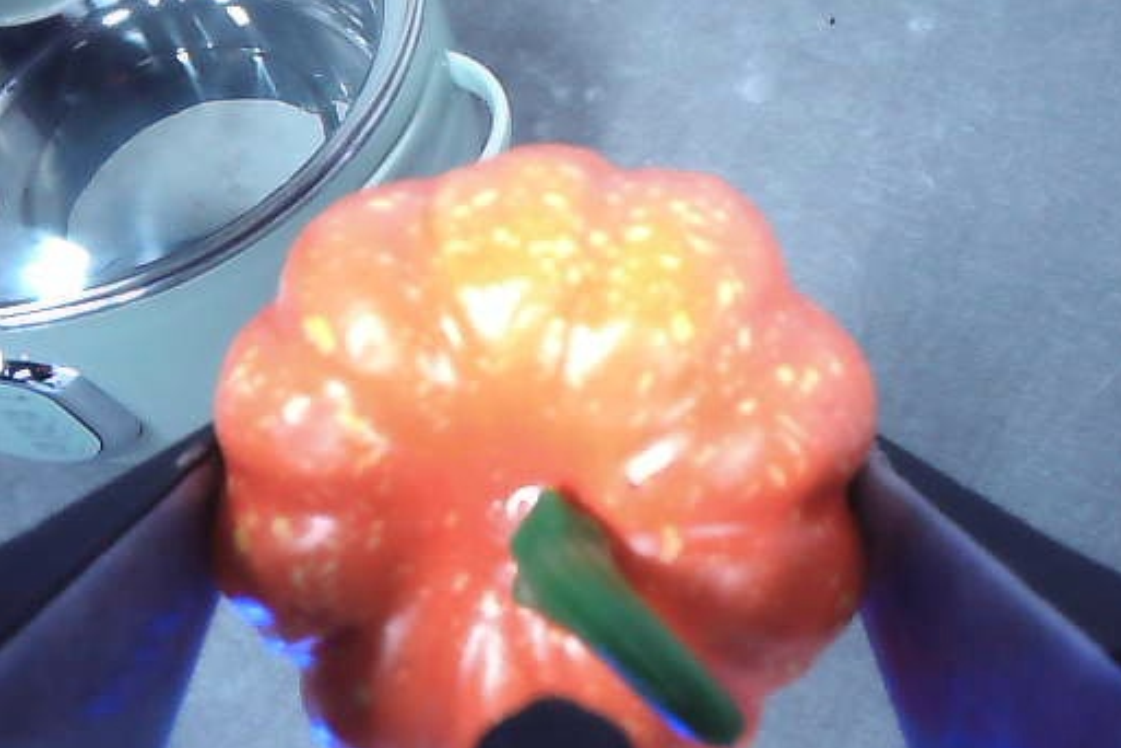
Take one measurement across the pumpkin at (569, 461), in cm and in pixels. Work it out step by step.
True size ~ 6.5 cm
Opposite edges: (224, 449), (851, 472)
Apparent size = sqrt((851 - 224)**2 + (472 - 449)**2) = 627 px
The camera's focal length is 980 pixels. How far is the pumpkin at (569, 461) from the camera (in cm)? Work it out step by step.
Distance = focal length * true size / apparent size = 980 * 6.5 / 627 = 10.2 cm
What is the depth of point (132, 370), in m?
0.310
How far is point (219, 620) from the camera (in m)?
0.357
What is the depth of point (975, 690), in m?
0.055
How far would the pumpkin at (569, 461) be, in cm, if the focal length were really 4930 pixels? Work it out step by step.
Distance = focal length * true size / apparent size = 4930 * 6.5 / 627 = 51.1 cm
